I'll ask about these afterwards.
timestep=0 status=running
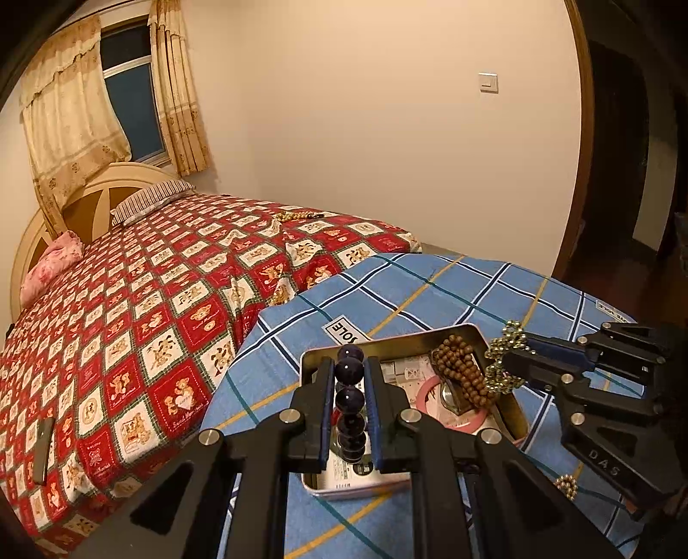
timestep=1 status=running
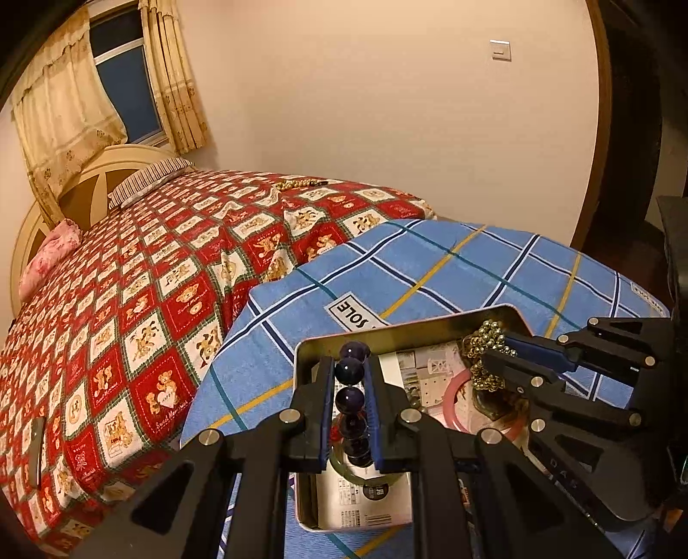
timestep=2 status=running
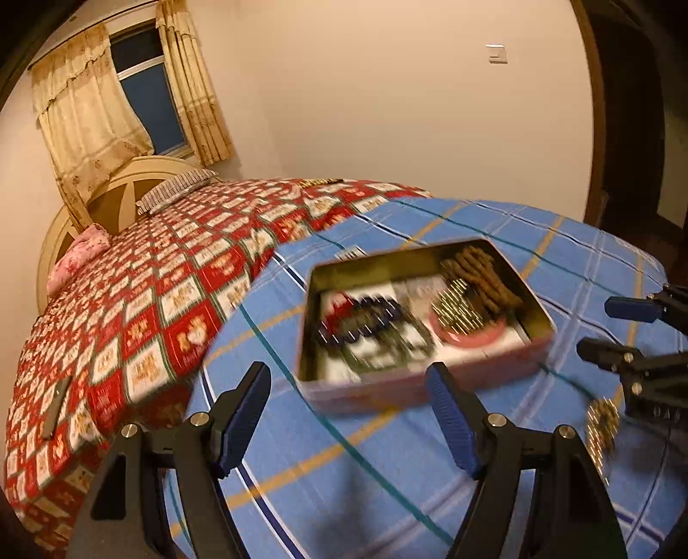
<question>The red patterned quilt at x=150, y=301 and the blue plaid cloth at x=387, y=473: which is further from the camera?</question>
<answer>the red patterned quilt</answer>
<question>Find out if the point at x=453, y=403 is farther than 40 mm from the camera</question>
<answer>yes</answer>
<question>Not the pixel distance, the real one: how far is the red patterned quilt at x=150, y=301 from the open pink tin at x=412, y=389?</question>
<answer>463 mm</answer>
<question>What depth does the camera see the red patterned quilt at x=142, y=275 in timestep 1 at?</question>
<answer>430 mm</answer>
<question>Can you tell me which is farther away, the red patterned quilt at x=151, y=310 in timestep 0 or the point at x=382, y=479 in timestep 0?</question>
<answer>the red patterned quilt at x=151, y=310 in timestep 0</answer>
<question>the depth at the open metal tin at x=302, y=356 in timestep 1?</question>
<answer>211 mm</answer>
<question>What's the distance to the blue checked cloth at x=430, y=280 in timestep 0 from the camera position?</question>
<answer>393 mm</answer>
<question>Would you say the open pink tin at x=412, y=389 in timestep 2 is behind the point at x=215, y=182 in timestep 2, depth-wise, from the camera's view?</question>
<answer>no</answer>
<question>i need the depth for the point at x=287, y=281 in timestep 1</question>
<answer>304 mm</answer>
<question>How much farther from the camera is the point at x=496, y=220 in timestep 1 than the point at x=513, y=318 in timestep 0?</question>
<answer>814 mm</answer>
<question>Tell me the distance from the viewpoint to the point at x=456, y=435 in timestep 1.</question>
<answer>71 mm</answer>
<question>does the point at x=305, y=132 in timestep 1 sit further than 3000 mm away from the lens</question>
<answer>no</answer>
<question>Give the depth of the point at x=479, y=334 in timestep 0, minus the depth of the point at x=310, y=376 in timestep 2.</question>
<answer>65 mm</answer>
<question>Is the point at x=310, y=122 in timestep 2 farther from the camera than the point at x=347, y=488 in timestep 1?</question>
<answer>yes</answer>
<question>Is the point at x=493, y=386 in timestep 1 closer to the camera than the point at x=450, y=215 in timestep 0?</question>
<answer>yes</answer>
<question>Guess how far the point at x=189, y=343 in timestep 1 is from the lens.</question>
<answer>290 mm</answer>
